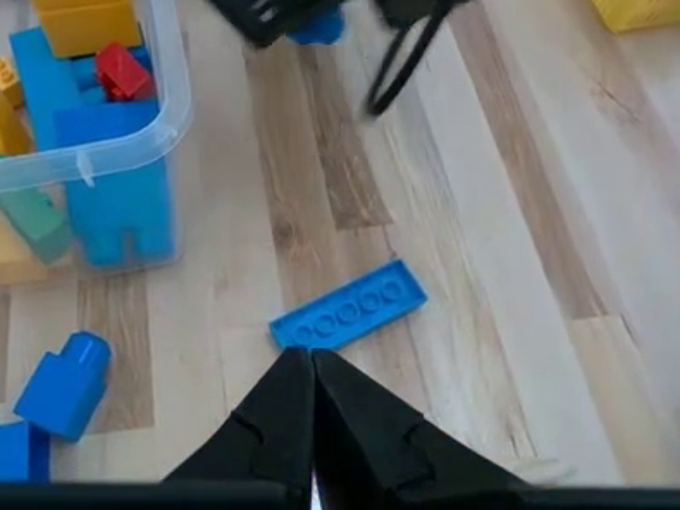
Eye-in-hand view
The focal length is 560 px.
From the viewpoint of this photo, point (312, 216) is 393 mm away.
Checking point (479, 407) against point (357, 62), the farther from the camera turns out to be point (357, 62).
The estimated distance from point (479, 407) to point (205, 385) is 165 mm.
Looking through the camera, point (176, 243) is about 360 mm away.
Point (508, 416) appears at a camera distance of 346 mm.
